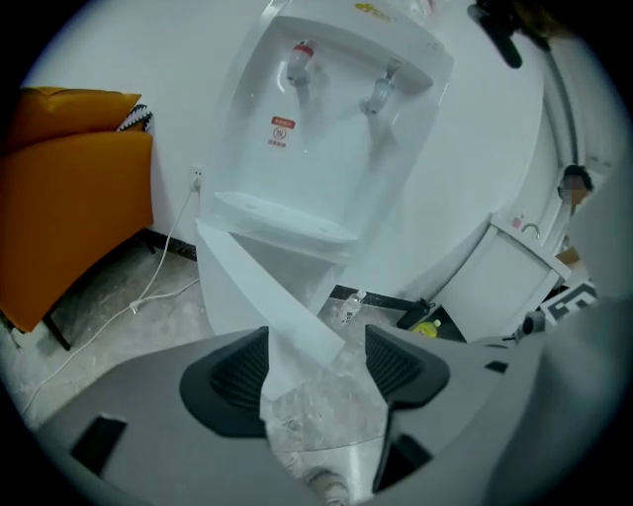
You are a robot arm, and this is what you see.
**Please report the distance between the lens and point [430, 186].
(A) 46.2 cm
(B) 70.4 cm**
A

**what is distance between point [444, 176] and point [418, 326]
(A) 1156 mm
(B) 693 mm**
B

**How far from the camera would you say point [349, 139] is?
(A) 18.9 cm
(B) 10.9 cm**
A

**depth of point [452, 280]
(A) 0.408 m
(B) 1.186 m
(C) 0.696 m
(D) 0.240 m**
C

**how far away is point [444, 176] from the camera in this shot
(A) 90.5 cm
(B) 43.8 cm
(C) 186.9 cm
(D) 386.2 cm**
B

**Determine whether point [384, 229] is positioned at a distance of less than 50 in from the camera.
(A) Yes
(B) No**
A

